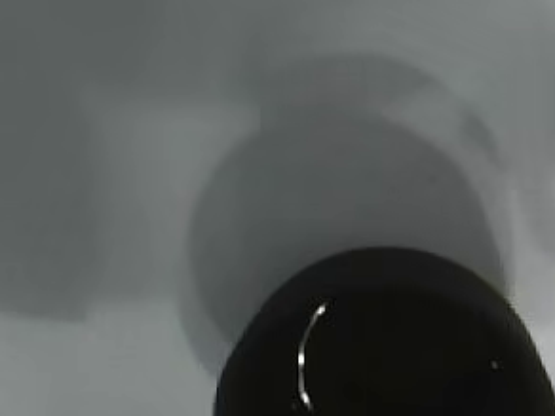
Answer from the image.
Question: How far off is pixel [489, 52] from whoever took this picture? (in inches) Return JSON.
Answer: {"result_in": 6}

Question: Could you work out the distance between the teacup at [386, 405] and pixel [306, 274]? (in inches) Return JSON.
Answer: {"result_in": 1}

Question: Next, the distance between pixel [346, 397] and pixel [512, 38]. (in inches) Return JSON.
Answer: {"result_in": 3}

